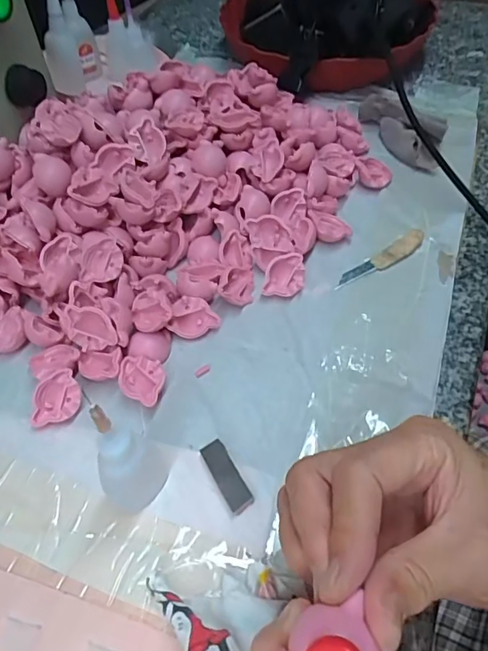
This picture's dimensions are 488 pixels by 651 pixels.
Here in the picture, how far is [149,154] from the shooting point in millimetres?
392

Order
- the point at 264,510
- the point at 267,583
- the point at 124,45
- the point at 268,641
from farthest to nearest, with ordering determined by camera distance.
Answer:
1. the point at 124,45
2. the point at 264,510
3. the point at 267,583
4. the point at 268,641

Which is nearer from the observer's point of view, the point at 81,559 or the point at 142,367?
the point at 81,559

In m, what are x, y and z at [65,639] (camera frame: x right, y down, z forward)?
(-0.087, 0.153, 0.242)

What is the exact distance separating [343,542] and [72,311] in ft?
0.748

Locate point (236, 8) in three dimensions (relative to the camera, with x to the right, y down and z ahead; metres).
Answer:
(-0.009, -0.398, 0.623)

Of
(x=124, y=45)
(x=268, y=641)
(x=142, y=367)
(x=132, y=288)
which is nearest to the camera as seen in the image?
(x=268, y=641)

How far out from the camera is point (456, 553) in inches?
6.94

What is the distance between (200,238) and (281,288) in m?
0.081

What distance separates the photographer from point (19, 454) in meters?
0.303

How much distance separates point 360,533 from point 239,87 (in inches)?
16.62

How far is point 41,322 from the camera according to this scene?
337mm

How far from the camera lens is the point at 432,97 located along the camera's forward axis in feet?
1.791

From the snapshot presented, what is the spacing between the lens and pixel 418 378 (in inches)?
12.72

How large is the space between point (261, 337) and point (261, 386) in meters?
0.040

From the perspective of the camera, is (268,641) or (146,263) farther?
(146,263)

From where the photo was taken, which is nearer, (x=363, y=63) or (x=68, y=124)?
(x=68, y=124)

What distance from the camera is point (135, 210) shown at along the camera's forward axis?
0.360 meters

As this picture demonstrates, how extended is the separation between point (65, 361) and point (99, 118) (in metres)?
0.194

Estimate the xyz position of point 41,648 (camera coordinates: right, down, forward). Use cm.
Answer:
(-9.8, 15.6, 24.1)

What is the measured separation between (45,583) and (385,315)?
267 millimetres

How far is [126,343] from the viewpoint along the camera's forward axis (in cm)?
32.5

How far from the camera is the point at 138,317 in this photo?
33.8 centimetres
